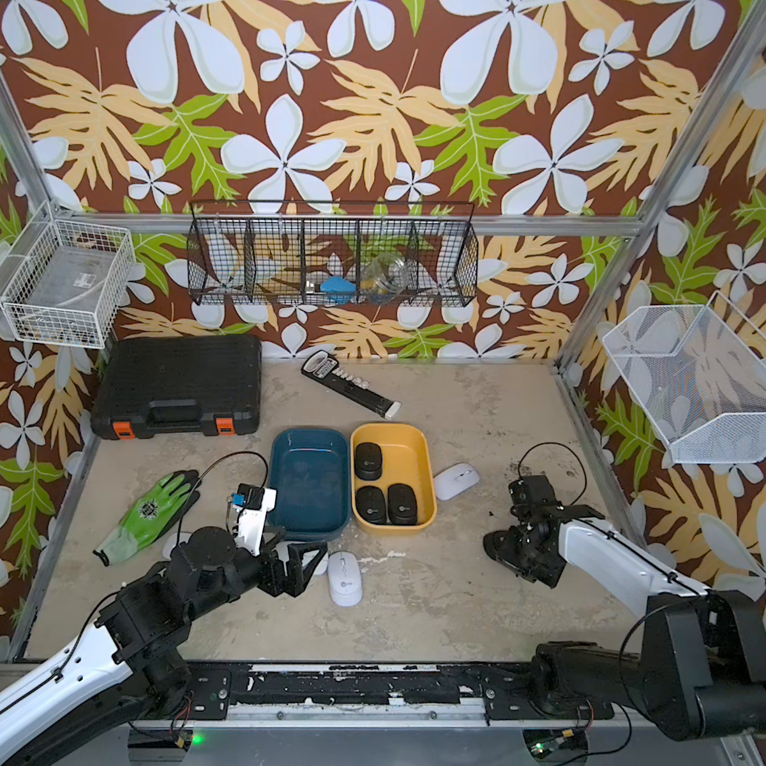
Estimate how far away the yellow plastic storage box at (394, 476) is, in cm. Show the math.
Physical span ≈ 23.3 cm
Edges: (391, 421), (396, 531)
Span in pixels = √((396 − 391)² + (531 − 421)²) = 110 px
Focal length ≈ 470 px
Distance from the camera = focal length × physical span ÷ span in pixels = 470 × 23.3 ÷ 110 = 99.6 cm
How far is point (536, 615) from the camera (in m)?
0.837
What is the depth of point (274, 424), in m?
1.097
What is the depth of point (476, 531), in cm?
93.6
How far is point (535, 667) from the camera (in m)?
0.682
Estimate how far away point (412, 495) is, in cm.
96.4
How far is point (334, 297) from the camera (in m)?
0.952
